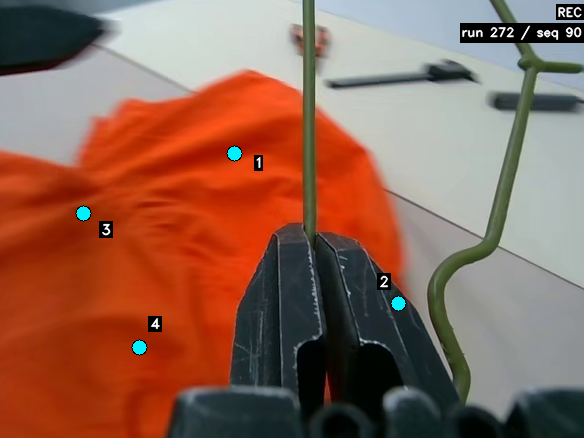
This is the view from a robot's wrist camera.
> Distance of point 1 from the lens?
About 31.3 cm.
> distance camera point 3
The depth is 27.2 cm.
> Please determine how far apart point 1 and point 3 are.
That's roughly 12.4 cm.
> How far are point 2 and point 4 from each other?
The distance is about 17.3 cm.
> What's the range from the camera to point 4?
Around 19.7 cm.
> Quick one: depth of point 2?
6.6 cm.
